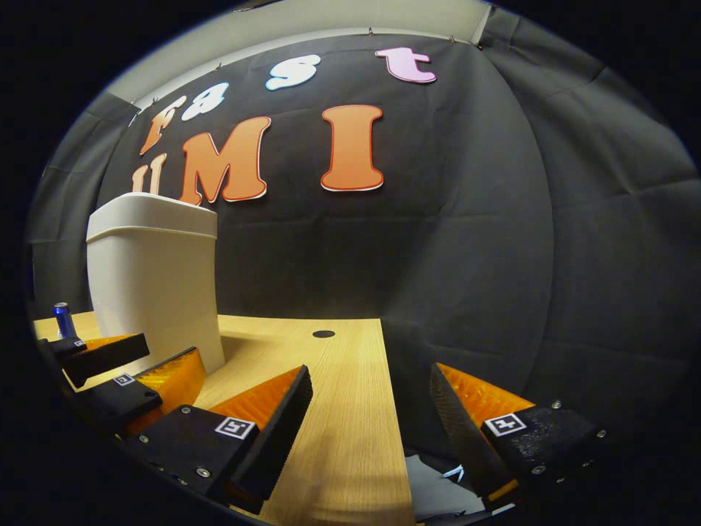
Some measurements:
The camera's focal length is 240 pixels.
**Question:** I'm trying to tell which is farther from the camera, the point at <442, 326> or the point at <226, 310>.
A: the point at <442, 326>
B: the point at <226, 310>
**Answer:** B

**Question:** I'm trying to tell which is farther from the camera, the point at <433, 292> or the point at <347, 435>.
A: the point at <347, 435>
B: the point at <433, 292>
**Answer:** B

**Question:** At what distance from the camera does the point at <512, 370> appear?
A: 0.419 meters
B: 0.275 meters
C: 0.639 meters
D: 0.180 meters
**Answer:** A

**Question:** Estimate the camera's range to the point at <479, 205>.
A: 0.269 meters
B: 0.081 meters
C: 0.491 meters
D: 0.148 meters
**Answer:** C

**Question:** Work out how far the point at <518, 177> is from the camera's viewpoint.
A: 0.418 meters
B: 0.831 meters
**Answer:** A

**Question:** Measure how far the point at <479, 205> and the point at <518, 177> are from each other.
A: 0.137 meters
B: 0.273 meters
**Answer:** A

